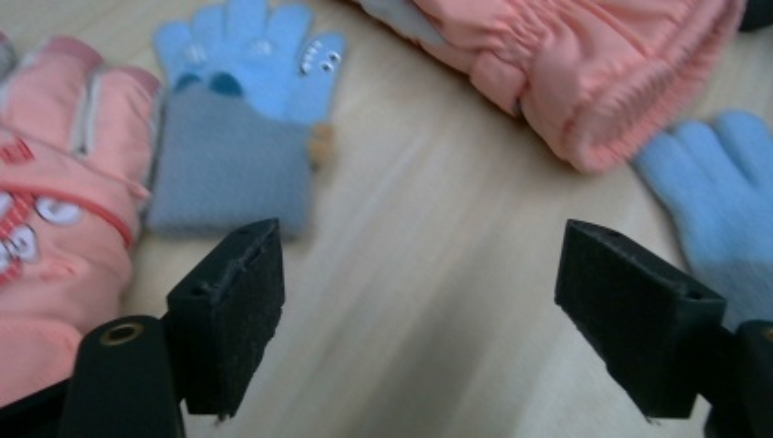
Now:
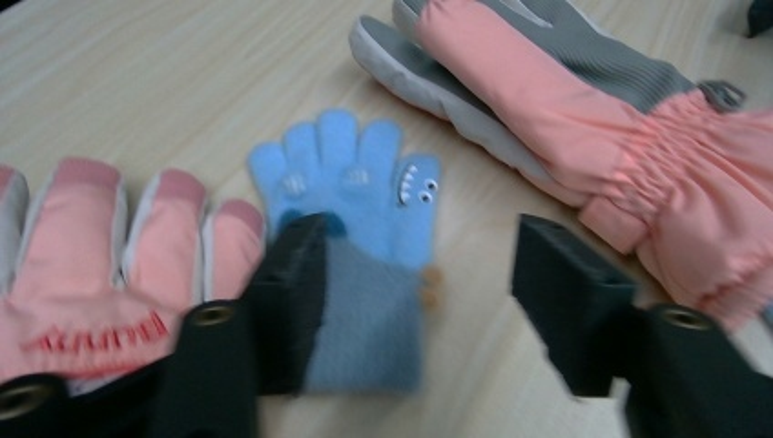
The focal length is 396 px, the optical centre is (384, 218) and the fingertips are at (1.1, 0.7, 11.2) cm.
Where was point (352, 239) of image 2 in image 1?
[248, 100]
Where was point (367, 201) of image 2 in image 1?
[267, 69]
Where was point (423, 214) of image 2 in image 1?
[323, 81]
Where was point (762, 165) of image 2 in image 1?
[621, 4]
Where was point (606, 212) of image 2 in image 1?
[490, 67]
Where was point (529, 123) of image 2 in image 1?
out of view
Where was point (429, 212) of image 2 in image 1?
[329, 80]
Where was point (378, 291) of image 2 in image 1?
[268, 143]
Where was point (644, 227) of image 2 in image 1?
[523, 75]
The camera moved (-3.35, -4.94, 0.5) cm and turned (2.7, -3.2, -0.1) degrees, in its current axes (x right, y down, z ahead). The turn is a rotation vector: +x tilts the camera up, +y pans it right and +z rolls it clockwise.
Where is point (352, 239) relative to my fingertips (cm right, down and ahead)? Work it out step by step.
In image 1: (248, 100)
Lens distortion: small
Without the rotation = (248, 100) rotated by (-2.7, 3.2, 0.1) degrees = (274, 122)
Parallax in y = 122 - 239 = -117 px
Pixels from centre = 122 - 218 = -96 px
Depth = (focal length · move down - pixels from centre · move ahead) / parallax = (396 · (-4.94) - (-96) · 0.5) / (-117) = (-1956.24 - (-48)) / (-117) = -1908.24 / (-117) = 16.3 cm
Right of the camera = (x - centre x) · depth / focal length = (352 - 384) · 16.3 / 396 = -1.3 cm
Down from the camera = (y - centre y) · depth / focal length = (239 - 218) · 16.3 / 396 = 0.9 cm
From the fingertips = (right, down, depth) - fingertips = (-1.3, 0.9, 16.3) - (1.1, 0.7, 11.2) = (-2.4, 0.2, 5.1) cm
Between the fingers? no
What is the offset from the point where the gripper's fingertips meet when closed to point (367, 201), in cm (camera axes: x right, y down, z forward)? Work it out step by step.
In image 1: (267, 69)
Lens distortion: small
Without the rotation = (267, 69) rotated by (-2.7, 3.2, 0.1) degrees = (293, 92)
Parallax in y = 92 - 201 = -109 px
Pixels from centre = 92 - 218 = -126 px
Depth = (focal length · move down - pixels from centre · move ahead) / parallax = (396 · (-4.94) - (-126) · 0.5) / (-109) = (-1956.24 - (-63)) / (-109) = -1893.24 / (-109) = 17.4 cm
Right of the camera = (x - centre x) · depth / focal length = (367 - 384) · 17.4 / 396 = -0.7 cm
Down from the camera = (y - centre y) · depth / focal length = (201 - 218) · 17.4 / 396 = -0.7 cm
From the fingertips = (right, down, depth) - fingertips = (-0.7, -0.7, 17.4) - (1.1, 0.7, 11.2) = (-1.8, -1.4, 6.2) cm
Between the fingers? no
